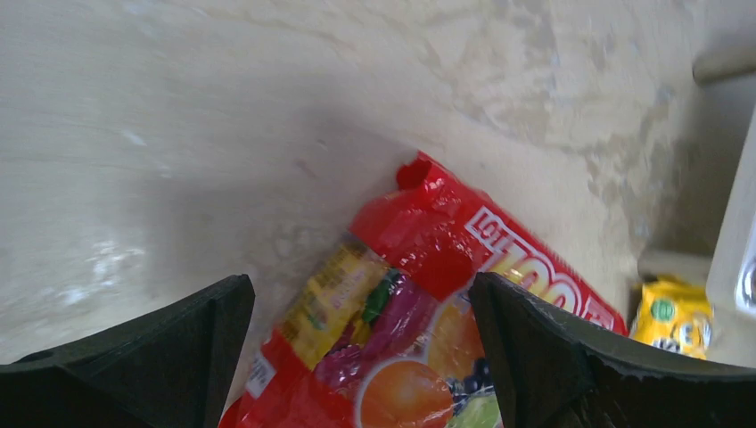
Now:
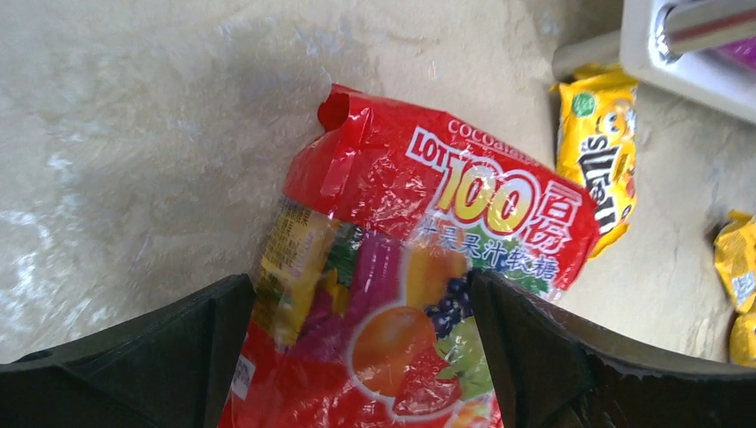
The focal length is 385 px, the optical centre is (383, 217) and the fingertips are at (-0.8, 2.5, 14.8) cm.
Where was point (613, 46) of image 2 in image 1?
[700, 271]
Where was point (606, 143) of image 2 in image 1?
[679, 349]
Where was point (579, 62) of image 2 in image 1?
[665, 270]
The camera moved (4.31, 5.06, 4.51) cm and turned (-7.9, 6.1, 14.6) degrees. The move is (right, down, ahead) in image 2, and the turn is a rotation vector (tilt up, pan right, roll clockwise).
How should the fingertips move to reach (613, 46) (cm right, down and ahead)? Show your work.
In image 1: (700, 271)
Lens distortion: small
With the camera's turn undone = (700, 271) rotated by (7.9, -6.1, -14.6) degrees = (635, 145)
Parallax in y = 145 - 46 = 99 px
Pixels from centre = 145 - 217 = -72 px
Depth = (focal length * move down - pixels from centre * move ahead) / parallax = (385 * 5.06 - (-72) * 4.51) / 99 = (1948.1 - (-324.72)) / 99 = 2272.82 / 99 = 23.0 cm
Right of the camera: about 14.0 cm
Down from the camera: about -10.4 cm
From the fingertips = (right, down, depth) - fingertips = (14.0, -10.4, 23.0) - (-0.8, 2.5, 14.8) = (14.8, -12.9, 8.2) cm
Between the fingers? no
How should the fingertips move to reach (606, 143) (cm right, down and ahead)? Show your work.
In image 1: (679, 349)
Lens distortion: small
With the camera's turn undone = (679, 349) rotated by (7.9, -6.1, -14.6) degrees = (628, 220)
Parallax in y = 220 - 143 = 77 px
Pixels from centre = 220 - 217 = 3 px
Depth = (focal length * move down - pixels from centre * move ahead) / parallax = (385 * 5.06 - 3 * 4.51) / 77 = (1948.1 - 13.53) / 77 = 1934.57 / 77 = 25.1 cm
Right of the camera: about 14.7 cm
Down from the camera: about -4.9 cm
From the fingertips = (right, down, depth) - fingertips = (14.7, -4.9, 25.1) - (-0.8, 2.5, 14.8) = (15.5, -7.4, 10.3) cm
Between the fingers? no
